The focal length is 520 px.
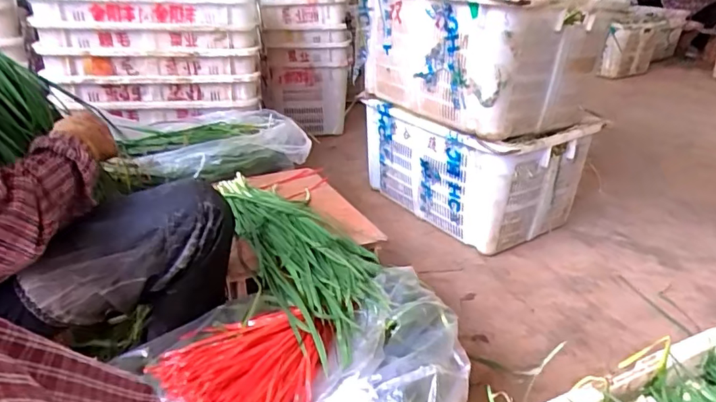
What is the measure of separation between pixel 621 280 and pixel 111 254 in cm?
130.0

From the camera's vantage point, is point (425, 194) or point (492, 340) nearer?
point (492, 340)

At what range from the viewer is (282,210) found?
1075 millimetres

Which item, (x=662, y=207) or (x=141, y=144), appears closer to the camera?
(x=141, y=144)

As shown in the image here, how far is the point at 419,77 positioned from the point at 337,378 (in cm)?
85.6

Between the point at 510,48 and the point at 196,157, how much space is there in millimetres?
787

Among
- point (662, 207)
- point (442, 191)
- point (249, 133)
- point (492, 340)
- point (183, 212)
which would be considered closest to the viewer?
point (183, 212)

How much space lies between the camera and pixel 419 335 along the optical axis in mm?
869

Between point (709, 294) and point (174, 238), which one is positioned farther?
point (709, 294)

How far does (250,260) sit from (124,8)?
3.079 feet

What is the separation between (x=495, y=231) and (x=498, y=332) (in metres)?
0.326

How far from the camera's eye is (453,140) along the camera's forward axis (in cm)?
141.1

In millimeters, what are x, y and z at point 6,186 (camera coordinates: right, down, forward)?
(-411, -17, 607)

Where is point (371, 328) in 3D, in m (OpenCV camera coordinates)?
(0.023, 0.208, 0.848)

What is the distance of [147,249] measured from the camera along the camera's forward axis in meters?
0.762

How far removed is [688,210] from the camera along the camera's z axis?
178.7 centimetres

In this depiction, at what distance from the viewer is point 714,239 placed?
5.541 feet

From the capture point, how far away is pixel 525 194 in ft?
4.771

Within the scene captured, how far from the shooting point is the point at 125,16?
147.3 cm

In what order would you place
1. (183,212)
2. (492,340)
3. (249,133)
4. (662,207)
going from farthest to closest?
(662,207) > (249,133) > (492,340) > (183,212)

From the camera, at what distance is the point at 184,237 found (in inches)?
31.72

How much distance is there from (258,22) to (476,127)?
68.8 cm

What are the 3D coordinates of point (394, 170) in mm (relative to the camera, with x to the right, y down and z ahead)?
(119, -99, 1673)
